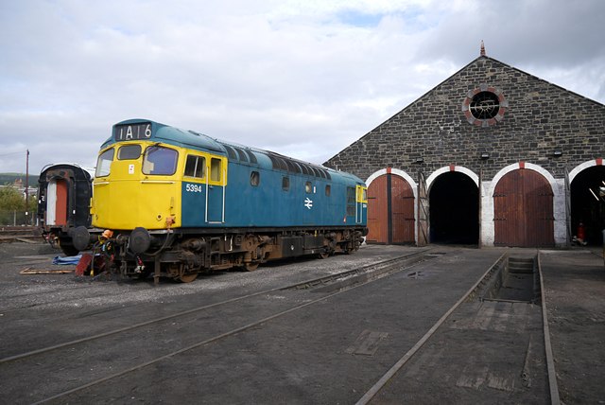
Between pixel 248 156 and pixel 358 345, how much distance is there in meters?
7.78

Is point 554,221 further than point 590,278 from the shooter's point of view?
Yes

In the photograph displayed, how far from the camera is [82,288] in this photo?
32.6 ft

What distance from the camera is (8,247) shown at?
20547 mm

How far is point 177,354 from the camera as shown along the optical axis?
17.3 ft

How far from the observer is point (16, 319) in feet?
23.1

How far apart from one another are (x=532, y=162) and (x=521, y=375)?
2095cm

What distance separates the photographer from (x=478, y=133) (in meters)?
24.1

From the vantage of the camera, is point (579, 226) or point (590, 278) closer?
point (590, 278)

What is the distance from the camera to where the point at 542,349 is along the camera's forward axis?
5613mm

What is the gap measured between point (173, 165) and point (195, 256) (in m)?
2.05

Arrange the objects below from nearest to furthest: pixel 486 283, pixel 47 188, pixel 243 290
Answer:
pixel 243 290 → pixel 486 283 → pixel 47 188

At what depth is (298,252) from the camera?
15.1 meters

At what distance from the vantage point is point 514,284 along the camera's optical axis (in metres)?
15.2

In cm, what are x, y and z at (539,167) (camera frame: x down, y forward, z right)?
(-171, 2298, 1170)

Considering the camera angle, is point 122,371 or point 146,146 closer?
point 122,371

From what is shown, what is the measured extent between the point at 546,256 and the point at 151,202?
15.7 m

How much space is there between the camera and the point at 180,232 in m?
9.87

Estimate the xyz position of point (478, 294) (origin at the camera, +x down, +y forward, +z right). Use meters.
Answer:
(2.03, 10.26, 3.89)

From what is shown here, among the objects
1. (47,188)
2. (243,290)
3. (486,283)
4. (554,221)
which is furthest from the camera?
(554,221)

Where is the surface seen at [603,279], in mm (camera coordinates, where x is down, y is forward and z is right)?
(1937, 11695, 7570)

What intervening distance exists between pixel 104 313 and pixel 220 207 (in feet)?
13.9

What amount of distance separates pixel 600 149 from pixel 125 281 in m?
21.8
